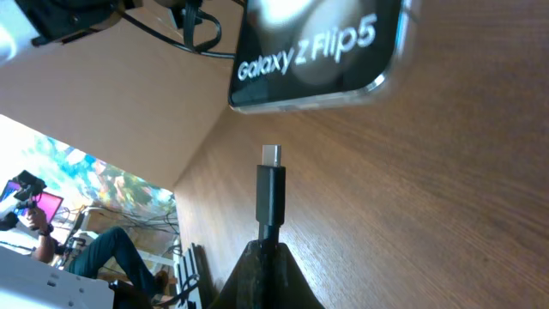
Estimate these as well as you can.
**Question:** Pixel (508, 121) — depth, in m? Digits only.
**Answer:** 0.242

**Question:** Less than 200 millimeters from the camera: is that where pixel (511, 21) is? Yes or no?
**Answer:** no

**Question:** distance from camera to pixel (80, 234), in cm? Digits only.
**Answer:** 196.6

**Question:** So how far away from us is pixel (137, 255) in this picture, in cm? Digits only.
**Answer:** 166.7

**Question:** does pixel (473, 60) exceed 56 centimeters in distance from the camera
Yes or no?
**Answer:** no

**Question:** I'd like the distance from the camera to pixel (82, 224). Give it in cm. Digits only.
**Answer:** 216.0

